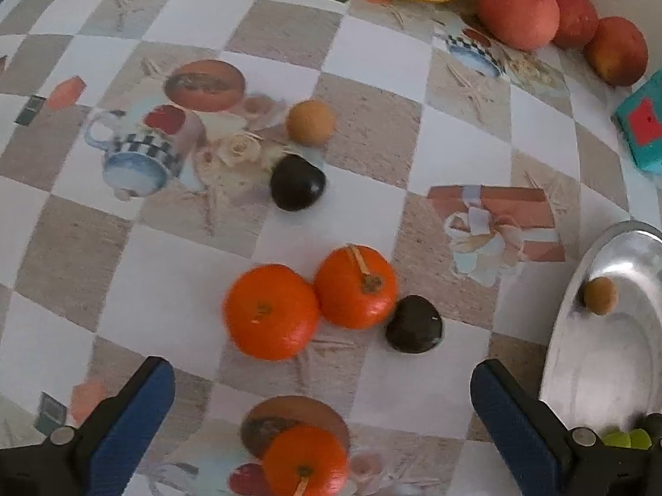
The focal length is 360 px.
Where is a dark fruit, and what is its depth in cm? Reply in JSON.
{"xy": [413, 324], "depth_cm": 15.7}
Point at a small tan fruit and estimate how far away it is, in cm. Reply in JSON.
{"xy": [310, 122], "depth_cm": 17.4}
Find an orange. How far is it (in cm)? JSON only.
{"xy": [305, 464], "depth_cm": 12.8}
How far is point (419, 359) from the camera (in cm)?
17.2
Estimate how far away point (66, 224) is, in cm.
16.5
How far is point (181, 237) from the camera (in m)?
0.172
